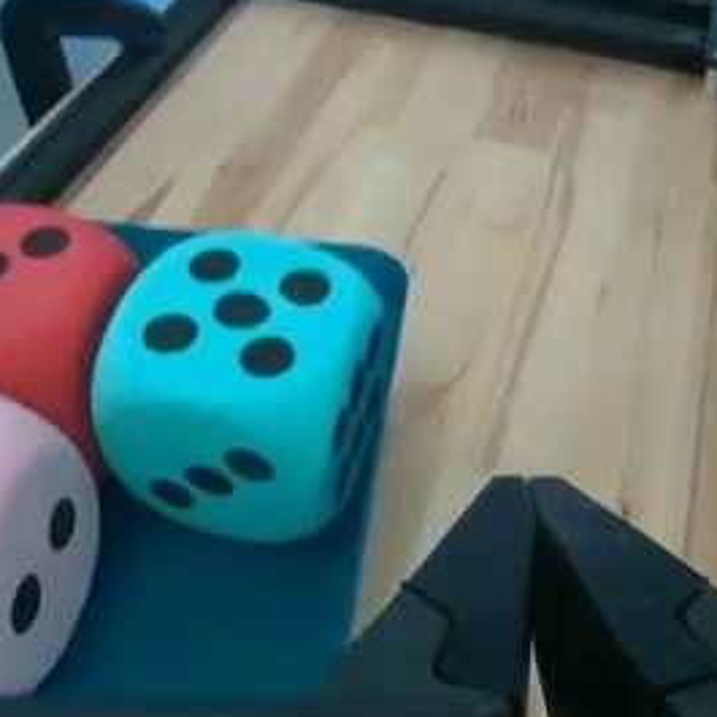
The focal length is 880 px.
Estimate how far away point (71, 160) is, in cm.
44.4
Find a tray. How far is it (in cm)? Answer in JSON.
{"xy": [217, 618], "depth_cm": 29.7}
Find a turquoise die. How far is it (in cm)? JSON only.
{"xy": [242, 363], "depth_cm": 26.7}
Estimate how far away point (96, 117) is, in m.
0.464
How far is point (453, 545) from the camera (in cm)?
8.4
